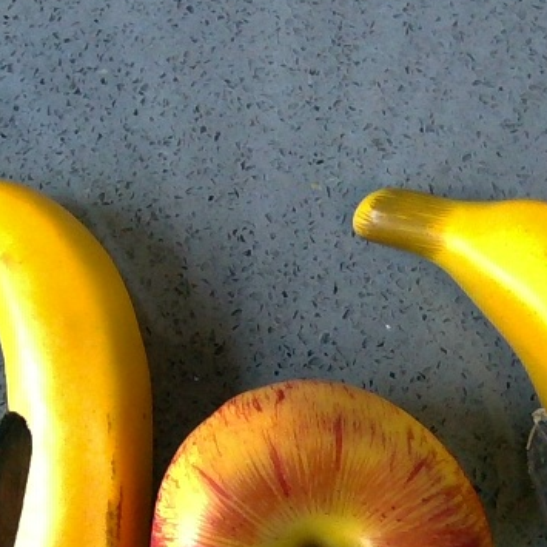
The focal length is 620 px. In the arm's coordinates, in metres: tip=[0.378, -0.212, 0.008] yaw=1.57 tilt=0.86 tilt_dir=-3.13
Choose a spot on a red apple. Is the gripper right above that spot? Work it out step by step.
Red apple: pixel (322, 527)
Spot straight below the gripper: (261, 446)
Offset right in the image ~ 0.011 m
Offset up in the image ~ -0.014 m
Image right, in the arm's axes = (cos(yaw), sin(yaw)) = (cos(1.57), sin(1.57)) = (0.001, 1.000)
Image up, in the arm's axes = (-sin(yaw), cos(yaw)) = (-1.000, 0.001)
Move = offset right * image right + offset up * image up = 0.011 * (0.001, 1.000) + (-0.014) * (-1.000, 0.001) = (0.014, 0.011) m
Target = tip + move = (0.378, -0.212) + (0.014, 0.011) = (0.392, -0.201) m
Distance to move = sqrt(0.014**2 + 0.011**2) = 0.018 m
Lined up (within 0.02 m)? 0.018 < 0.02, so yes
